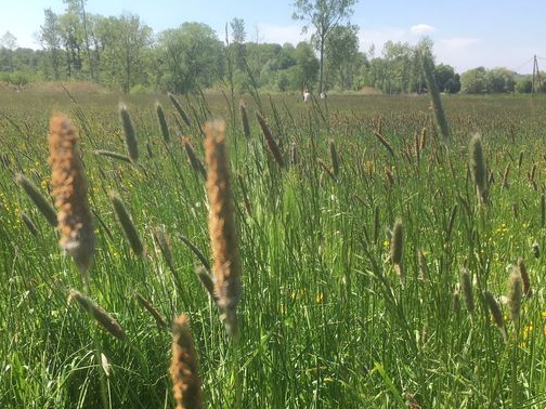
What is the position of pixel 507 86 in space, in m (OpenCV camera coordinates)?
(20.29, -10.27, 45.57)

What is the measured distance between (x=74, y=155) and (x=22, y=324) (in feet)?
4.96

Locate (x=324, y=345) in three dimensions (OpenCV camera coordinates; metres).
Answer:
(0.17, 0.46, 1.70)

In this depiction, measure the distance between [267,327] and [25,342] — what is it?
2.97ft

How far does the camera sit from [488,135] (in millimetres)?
9265

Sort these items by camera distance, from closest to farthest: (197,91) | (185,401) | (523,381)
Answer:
(185,401), (523,381), (197,91)

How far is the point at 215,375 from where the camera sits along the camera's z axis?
1409mm

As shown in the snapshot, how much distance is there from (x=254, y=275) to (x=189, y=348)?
1.13 metres

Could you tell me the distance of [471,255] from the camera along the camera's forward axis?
1383 mm

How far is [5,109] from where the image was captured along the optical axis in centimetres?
1260

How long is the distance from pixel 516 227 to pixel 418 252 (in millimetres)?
2088

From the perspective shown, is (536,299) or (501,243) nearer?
(536,299)

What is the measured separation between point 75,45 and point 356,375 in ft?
280

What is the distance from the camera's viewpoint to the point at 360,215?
266 centimetres

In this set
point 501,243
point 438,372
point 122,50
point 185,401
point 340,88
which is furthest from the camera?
point 340,88

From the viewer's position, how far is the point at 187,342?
1.94 feet

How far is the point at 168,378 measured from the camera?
1.45 metres

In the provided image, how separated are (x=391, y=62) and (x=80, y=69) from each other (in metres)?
44.1

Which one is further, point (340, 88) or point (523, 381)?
point (340, 88)

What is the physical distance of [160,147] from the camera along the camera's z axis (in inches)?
246

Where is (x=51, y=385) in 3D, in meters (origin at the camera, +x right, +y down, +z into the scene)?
(-0.72, 0.59, 1.67)

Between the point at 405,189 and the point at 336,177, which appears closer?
the point at 336,177

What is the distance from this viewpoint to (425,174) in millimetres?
3838
